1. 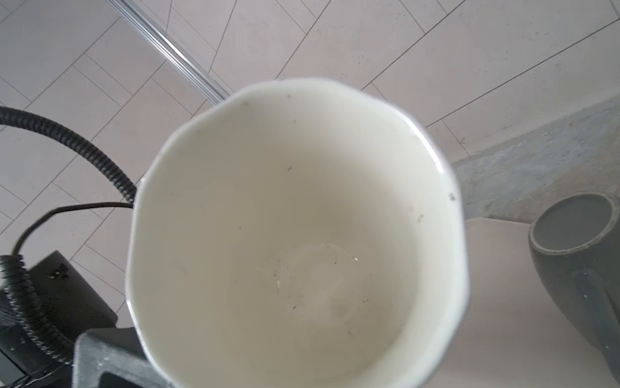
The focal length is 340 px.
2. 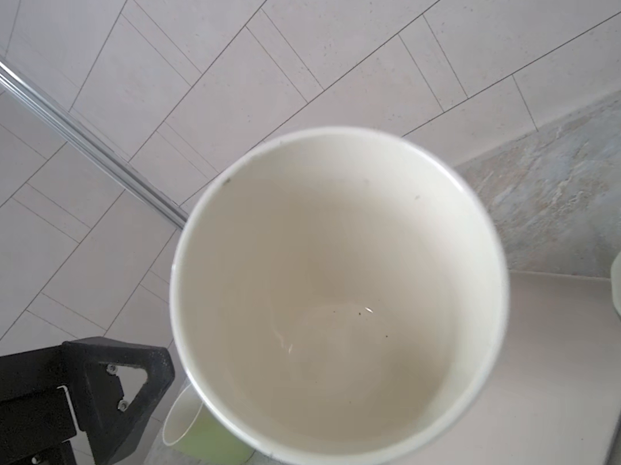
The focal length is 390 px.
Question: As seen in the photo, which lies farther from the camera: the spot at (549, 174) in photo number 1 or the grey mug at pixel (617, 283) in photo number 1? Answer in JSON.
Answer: {"answer": "spot at (549, 174) in photo number 1"}

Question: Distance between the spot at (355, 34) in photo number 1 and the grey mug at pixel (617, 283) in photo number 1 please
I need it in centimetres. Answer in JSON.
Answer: {"answer_cm": 48.6}

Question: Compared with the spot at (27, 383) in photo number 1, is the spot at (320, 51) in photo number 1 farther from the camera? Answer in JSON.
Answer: {"answer": true}

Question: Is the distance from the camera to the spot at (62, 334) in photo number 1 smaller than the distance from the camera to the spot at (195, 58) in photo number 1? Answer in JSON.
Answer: {"answer": true}

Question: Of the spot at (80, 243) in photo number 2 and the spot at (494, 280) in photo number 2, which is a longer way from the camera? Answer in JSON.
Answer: {"answer": "spot at (80, 243) in photo number 2"}

